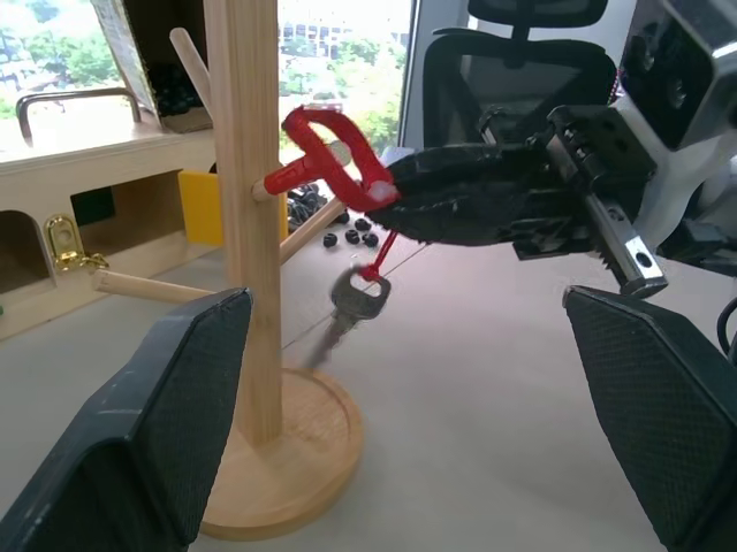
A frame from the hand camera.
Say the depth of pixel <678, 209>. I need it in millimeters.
192 mm.
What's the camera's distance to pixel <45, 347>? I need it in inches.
13.6 in.
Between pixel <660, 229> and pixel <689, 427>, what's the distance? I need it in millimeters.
165 mm.
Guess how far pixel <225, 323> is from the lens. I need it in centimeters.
8.7 cm.
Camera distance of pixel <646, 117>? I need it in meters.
0.175 m.
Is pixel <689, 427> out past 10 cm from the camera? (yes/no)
No.
